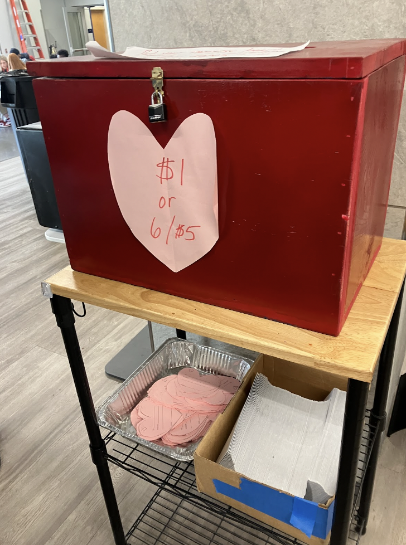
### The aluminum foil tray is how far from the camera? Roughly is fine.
151cm

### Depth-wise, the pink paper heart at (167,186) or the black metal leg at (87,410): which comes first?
the pink paper heart

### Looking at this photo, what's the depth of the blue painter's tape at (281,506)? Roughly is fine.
108cm

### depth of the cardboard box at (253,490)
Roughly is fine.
110cm

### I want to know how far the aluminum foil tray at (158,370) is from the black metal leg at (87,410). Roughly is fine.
31cm

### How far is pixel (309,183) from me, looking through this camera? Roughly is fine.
84cm

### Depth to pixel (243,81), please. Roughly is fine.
83cm

